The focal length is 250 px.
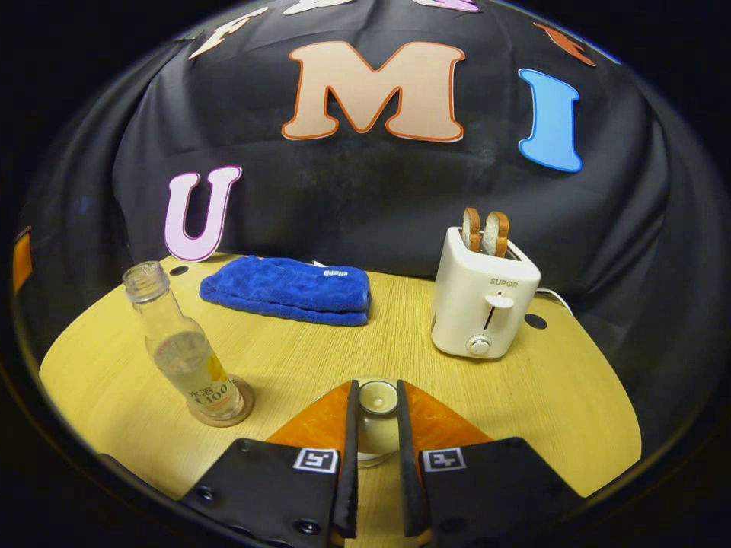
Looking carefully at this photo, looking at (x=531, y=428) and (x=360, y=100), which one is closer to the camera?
(x=531, y=428)

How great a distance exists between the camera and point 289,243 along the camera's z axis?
0.639m

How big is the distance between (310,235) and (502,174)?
493 mm

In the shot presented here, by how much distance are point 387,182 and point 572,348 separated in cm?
56.5

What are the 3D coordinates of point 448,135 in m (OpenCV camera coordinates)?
(0.169, -0.335, 0.417)

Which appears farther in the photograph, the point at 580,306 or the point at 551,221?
the point at 580,306

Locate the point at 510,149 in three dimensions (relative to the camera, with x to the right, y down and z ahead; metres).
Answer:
(0.305, -0.309, 0.394)

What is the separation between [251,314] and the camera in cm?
41.8

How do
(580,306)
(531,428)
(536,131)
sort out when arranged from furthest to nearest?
1. (580,306)
2. (536,131)
3. (531,428)

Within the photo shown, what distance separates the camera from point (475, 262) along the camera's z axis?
0.938 ft

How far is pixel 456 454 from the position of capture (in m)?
0.060

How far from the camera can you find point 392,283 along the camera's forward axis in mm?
575

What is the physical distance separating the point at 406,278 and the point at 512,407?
1.381 ft

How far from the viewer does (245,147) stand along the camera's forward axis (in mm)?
500

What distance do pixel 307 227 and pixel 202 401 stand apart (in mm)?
517

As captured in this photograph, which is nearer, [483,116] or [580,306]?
[483,116]

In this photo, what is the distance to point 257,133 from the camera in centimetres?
46.6

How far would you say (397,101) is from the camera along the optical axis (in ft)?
1.274

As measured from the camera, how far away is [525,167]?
402 millimetres

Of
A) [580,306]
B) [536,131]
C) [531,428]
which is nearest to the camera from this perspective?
[531,428]

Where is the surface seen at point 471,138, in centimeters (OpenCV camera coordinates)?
(21.8, -33.0, 40.8)

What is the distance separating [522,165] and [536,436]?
56.5cm

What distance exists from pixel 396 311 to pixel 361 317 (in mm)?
86
